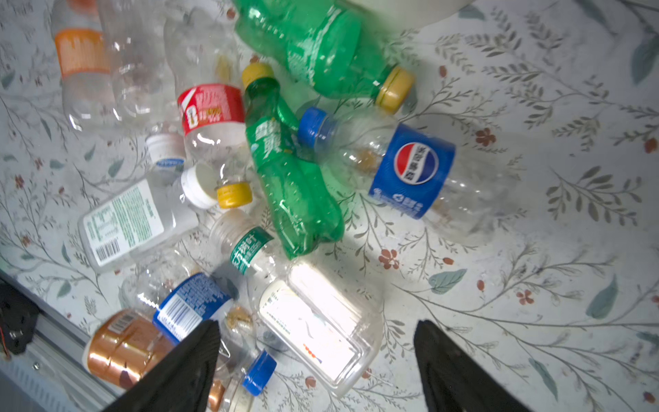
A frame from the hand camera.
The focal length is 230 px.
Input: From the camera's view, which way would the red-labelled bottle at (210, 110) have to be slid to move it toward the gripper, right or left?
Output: right
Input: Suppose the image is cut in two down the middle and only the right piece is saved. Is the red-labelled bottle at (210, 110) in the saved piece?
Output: no
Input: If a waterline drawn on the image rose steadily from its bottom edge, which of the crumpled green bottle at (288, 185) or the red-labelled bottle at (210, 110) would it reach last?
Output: the red-labelled bottle
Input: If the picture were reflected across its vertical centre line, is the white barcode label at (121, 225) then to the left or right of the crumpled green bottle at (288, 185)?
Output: right
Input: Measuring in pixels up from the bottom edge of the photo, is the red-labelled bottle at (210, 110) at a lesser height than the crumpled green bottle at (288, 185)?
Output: no
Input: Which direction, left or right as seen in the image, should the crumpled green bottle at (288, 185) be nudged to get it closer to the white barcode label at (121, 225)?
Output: left
